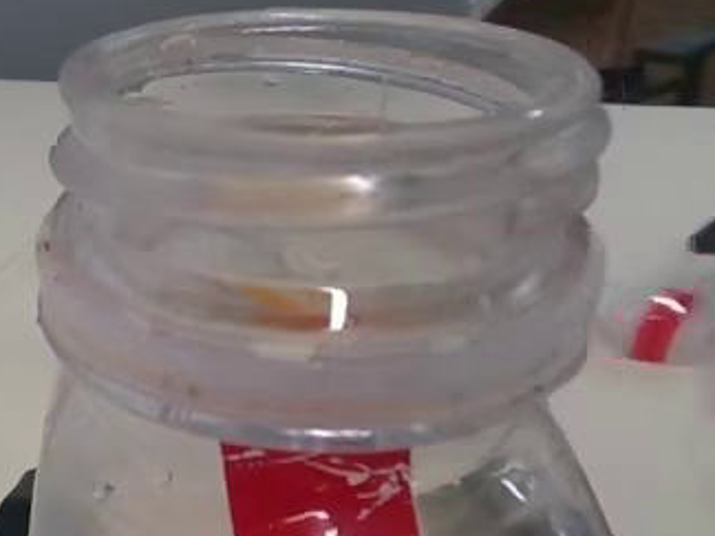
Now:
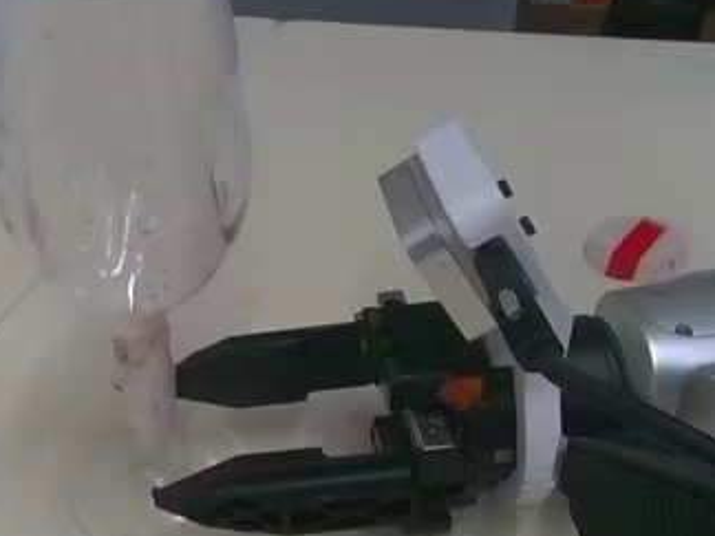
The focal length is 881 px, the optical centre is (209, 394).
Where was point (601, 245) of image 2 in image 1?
[622, 323]
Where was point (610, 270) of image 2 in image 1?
[635, 351]
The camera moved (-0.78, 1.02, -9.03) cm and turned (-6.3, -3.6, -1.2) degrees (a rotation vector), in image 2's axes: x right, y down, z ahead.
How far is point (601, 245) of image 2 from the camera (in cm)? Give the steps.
Match in image 1: (622, 323)
Lens distortion: small
Without the rotation = (622, 323) rotated by (6.3, 3.6, 1.2) degrees = (701, 230)
Parallax in x = 701 − 601 = 100 px
Pixels from centre = 701 − 209 = 492 px
Depth = (focal length × move right − pixels from centre × move ahead) ÷ parallax = (881 × (-0.78) − 492 × (-9.03)) ÷ 100 = (-687.18 − (-4442.76)) ÷ 100 = 3755.58 ÷ 100 = 37.6 cm
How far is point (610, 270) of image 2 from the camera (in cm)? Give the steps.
Match in image 1: (635, 351)
Lens distortion: small
Without the rotation = (635, 351) rotated by (6.3, 3.6, 1.2) degrees = (713, 260)
Parallax in x = 713 − 610 = 103 px
Pixels from centre = 713 − 209 = 504 px
Depth = (focal length × move right − pixels from centre × move ahead) ÷ parallax = (881 × (-0.78) − 504 × (-9.03)) ÷ 103 = (-687.18 − (-4551.12)) ÷ 103 = 3863.94 ÷ 103 = 37.5 cm
